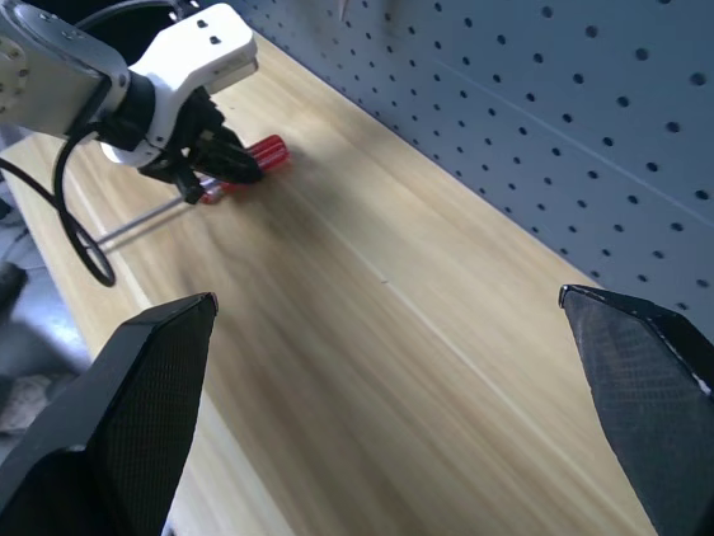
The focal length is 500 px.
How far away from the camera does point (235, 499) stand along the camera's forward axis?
0.935ft

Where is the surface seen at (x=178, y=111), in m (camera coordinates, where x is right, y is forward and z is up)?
(-0.112, 0.311, 0.099)

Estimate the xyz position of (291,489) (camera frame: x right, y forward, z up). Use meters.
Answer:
(-0.037, 0.283, -0.126)

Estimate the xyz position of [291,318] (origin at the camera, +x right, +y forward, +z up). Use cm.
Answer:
(-4.4, 33.7, -3.4)

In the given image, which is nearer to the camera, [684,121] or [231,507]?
[684,121]

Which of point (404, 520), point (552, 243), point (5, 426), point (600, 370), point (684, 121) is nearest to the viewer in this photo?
point (600, 370)

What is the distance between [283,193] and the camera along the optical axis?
39.5cm

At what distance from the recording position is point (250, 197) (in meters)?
0.399

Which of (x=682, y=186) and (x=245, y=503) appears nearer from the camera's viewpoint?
(x=682, y=186)

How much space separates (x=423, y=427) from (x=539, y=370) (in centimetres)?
7.6

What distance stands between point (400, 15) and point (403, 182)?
11.6cm

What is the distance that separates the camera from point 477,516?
263 mm

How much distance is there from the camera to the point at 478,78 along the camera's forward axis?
295mm

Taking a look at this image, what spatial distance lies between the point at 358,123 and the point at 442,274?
0.166 meters

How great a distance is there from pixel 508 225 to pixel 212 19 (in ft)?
0.786

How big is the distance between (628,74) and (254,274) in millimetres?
254

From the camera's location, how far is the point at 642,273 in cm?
28.5

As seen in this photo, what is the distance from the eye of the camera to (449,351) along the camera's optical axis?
1.016 feet

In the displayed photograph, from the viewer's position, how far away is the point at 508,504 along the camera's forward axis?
0.865 ft

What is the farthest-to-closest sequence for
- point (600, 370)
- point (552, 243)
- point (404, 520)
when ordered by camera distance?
point (552, 243) > point (404, 520) > point (600, 370)

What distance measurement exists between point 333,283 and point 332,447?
108 mm

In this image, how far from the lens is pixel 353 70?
0.411 m

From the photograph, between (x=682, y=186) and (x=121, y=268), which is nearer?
(x=682, y=186)
